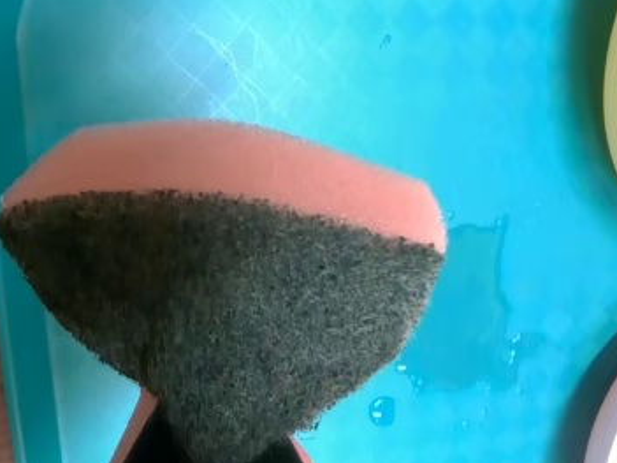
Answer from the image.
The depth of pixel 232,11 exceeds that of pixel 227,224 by 13.0 cm.
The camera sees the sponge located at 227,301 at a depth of 6.5 cm.
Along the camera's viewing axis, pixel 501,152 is 23.9 cm out.
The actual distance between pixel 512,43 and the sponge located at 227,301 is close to 20.2 cm.
